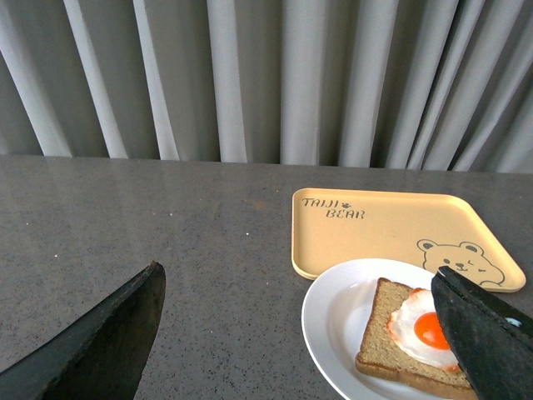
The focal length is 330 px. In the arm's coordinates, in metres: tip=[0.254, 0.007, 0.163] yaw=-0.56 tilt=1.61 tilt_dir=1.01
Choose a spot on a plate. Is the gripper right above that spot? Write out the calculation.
Plate: at (337, 302)
Where the gripper would land: below the image
Error right in the image: about 0.081 m
Error up in the image: about 0.206 m
Image right, in the arm's axes = (cos(yaw), sin(yaw)) = (cos(-0.56), sin(-0.56)) = (0.847, -0.531)
Image up, in the arm's axes = (-sin(yaw), cos(yaw)) = (0.531, 0.847)
Move = error right * image right + error up * image up = 0.081 * (0.847, -0.531) + 0.206 * (0.531, 0.847) = (0.178, 0.131) m
Target = tip + move = (0.254, 0.007) + (0.178, 0.131) = (0.432, 0.138) m
Length of the move = sqrt(0.178^2 + 0.131^2) = 0.221 m
Lined up (within 0.02 m)? 0.221 >= 0.02, so no
